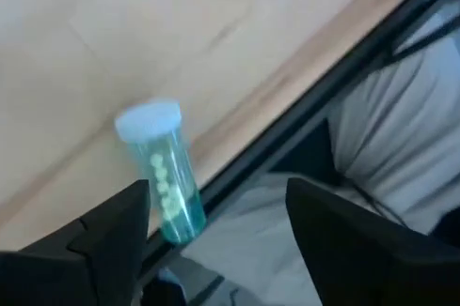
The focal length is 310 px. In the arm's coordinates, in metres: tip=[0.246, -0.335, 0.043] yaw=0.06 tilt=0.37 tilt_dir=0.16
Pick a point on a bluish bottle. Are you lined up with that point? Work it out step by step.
Bluish bottle: pixel (166, 169)
Going straight down, the gripper lands at: (184, 159)
Offset right in the picture: about -0.009 m
Offset up in the picture: about -0.003 m
Picture right, in the arm's axes = (cos(yaw), sin(yaw)) = (cos(0.06), sin(0.06)) = (0.998, 0.060)
Picture up, in the arm's axes = (-sin(yaw), cos(yaw)) = (-0.060, 0.998)
Move = offset right * picture right + offset up * picture up = -0.009 * (0.998, 0.060) + (-0.003) * (-0.060, 0.998) = (-0.009, -0.004) m
New position = tip + move = (0.246, -0.335) + (-0.009, -0.004) = (0.237, -0.339) m
Distance to move = sqrt((-0.009)^2 + (-0.004)^2) = 0.010 m
Lined up (within 0.02 m)? 0.010 < 0.02, so yes
